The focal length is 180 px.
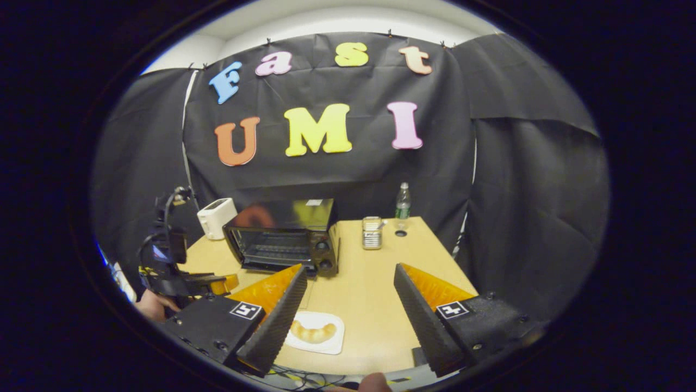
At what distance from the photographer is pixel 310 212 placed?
0.54 metres

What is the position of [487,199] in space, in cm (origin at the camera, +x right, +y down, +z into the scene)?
(79.7, -0.3, 77.1)

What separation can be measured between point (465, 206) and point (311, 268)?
3.388ft

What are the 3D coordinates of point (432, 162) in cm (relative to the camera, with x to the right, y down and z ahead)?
(47.5, -24.1, 89.0)

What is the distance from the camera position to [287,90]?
738 mm

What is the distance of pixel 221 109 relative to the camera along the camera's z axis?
632mm

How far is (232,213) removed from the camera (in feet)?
2.53

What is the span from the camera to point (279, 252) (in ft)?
1.71

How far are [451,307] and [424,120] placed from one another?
1.00 m

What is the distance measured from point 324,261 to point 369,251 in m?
0.20

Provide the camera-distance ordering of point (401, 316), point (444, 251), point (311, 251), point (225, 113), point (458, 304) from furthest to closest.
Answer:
1. point (225, 113)
2. point (444, 251)
3. point (311, 251)
4. point (401, 316)
5. point (458, 304)

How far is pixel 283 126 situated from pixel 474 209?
126.4 cm

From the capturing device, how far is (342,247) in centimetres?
65.3

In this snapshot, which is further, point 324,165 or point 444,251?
point 324,165

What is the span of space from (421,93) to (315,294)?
1.15 metres

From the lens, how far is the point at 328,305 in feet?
1.24

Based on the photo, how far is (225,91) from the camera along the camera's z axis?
1.963 feet

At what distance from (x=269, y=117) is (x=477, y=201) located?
133.1 centimetres

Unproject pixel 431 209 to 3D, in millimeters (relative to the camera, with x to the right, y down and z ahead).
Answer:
(505, 64, 983)

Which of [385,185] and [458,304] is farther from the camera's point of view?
[385,185]

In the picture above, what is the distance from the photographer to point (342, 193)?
3.114 feet

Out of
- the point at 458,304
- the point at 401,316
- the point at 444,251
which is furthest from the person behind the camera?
the point at 444,251

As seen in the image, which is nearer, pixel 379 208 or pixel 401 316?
pixel 401 316
